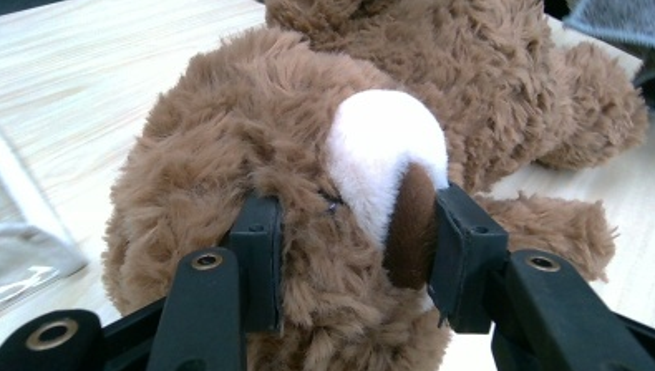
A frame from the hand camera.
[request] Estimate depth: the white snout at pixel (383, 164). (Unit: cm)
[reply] 8.8 cm
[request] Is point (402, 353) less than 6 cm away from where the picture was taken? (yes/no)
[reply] No
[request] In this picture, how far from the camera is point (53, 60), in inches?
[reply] 10.1 in
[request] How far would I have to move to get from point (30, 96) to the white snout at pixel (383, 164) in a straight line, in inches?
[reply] 10.2 in
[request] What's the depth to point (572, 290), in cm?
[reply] 6.1 cm
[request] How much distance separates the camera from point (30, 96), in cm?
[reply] 23.3 cm
